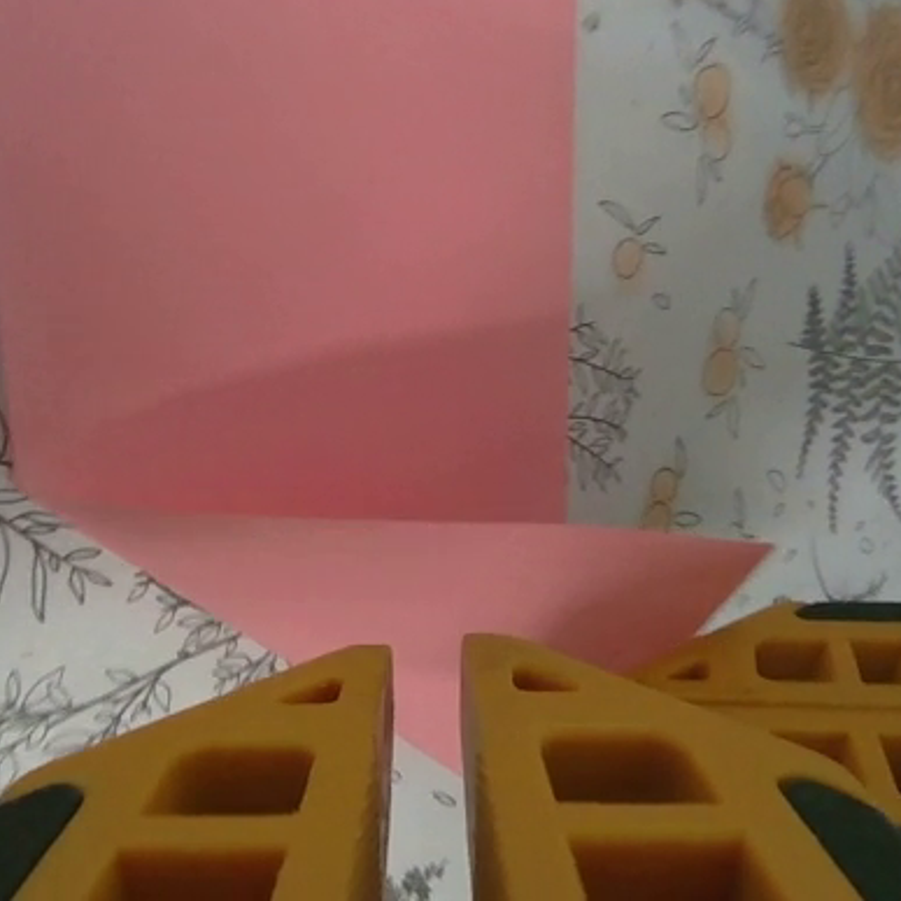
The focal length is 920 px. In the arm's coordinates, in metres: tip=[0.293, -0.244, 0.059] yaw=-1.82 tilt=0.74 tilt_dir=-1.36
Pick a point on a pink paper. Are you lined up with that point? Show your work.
Pink paper: pixel (271, 15)
Where the gripper would land if it went straight down: (216, 557)
Error right in the picture: about 0.013 m
Error up in the picture: about 0.075 m
Picture right, in the arm's axes = (cos(yaw), sin(yaw)) = (cos(-1.82), sin(-1.82)) = (-0.247, -0.969)
Picture up, in the arm's axes = (-sin(yaw), cos(yaw)) = (0.969, -0.247)
Move = error right * picture right + error up * picture up = 0.013 * (-0.247, -0.969) + 0.075 * (0.969, -0.247) = (0.069, -0.031) m
Target = tip + move = (0.293, -0.244) + (0.069, -0.031) = (0.362, -0.275) m
Length of the move = sqrt(0.069^2 + (-0.031)^2) = 0.076 m
Lined up (within 0.02 m)? 0.076 >= 0.02, so no
